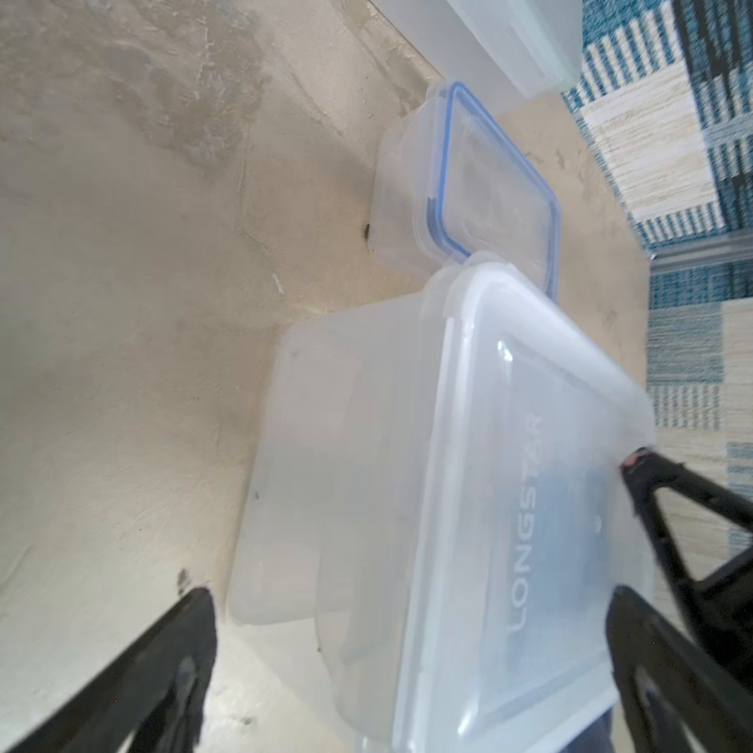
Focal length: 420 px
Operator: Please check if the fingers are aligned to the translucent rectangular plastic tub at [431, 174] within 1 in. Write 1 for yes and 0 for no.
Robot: 0
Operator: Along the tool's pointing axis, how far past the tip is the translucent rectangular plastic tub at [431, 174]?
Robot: 0.151 m
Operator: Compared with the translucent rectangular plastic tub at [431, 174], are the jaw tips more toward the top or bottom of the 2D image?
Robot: bottom
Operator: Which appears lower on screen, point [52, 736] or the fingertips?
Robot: point [52, 736]
